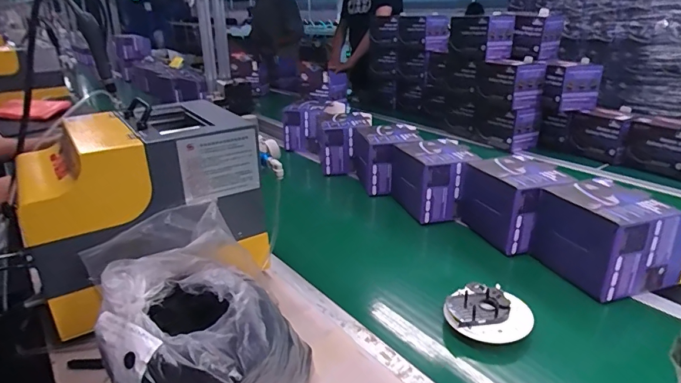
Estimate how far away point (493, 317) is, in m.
0.67
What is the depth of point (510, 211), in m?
0.87
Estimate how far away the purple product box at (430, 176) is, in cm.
105.7
